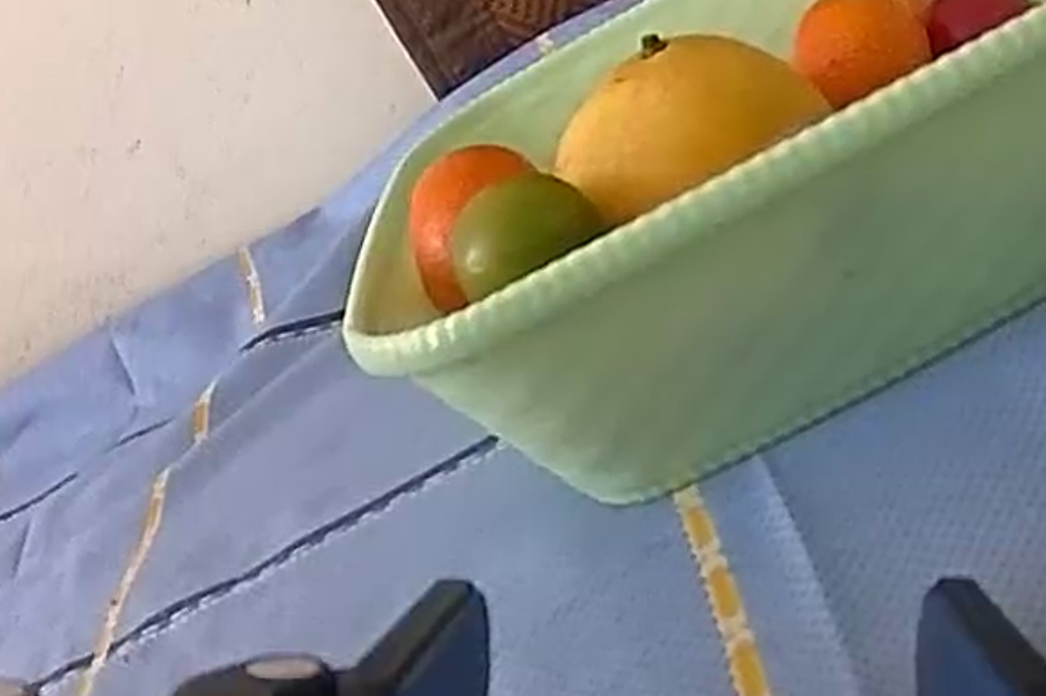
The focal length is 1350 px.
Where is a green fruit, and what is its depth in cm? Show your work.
Location: (522, 220)
Opposite edges: (452, 260), (579, 192)
Size in pixels = √((579 − 452)² + (260 − 192)²) = 144 px
True size ≈ 2.6 cm
Depth = focal length × true size / size in pixels = 1350 × 2.6 / 144 = 24.4 cm
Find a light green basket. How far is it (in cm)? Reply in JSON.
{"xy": [1012, 164], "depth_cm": 21.5}
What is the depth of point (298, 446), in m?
0.35
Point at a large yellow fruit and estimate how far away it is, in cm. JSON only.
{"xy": [691, 107], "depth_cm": 25.0}
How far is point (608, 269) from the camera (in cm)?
20.4
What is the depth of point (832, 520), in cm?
21.0
